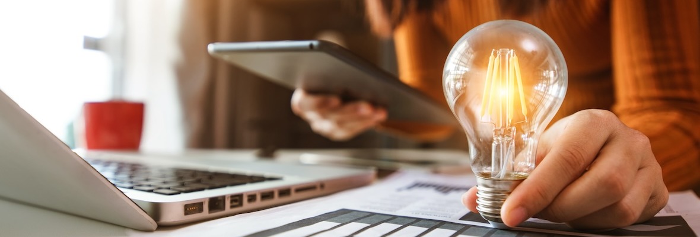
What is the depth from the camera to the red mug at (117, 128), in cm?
83.0
